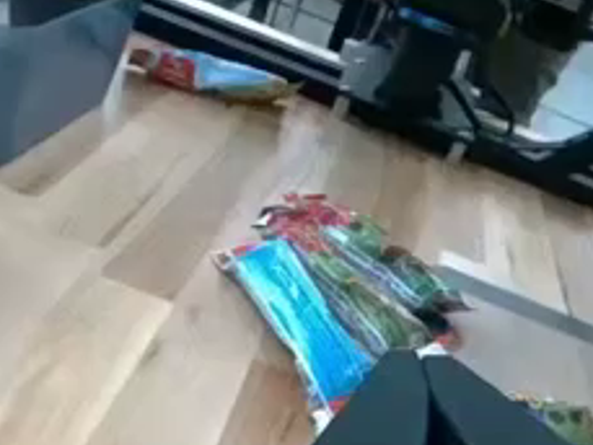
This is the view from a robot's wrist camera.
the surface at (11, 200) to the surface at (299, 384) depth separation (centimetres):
6
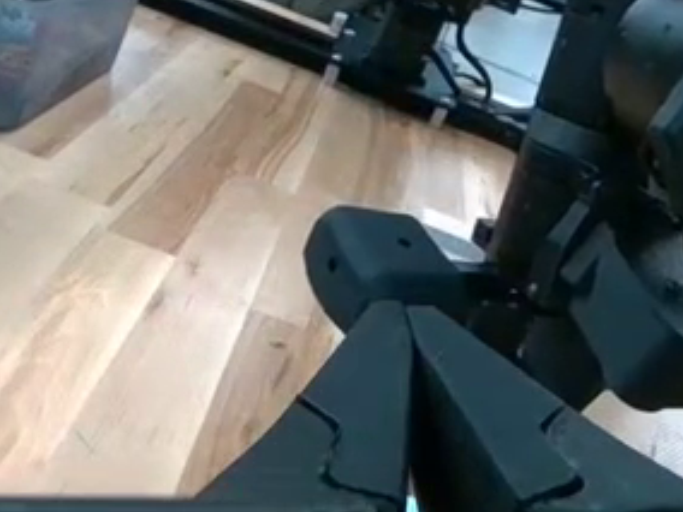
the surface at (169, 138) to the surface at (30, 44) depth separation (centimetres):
9
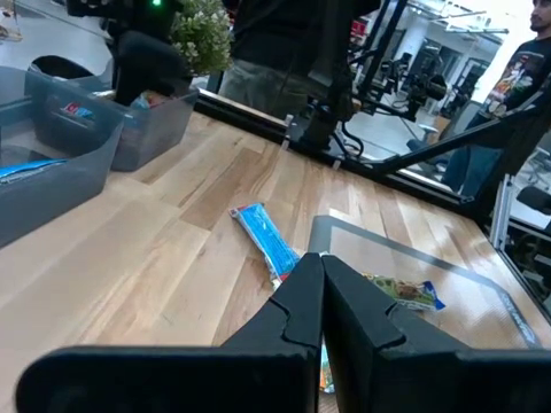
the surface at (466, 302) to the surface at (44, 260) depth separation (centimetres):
16
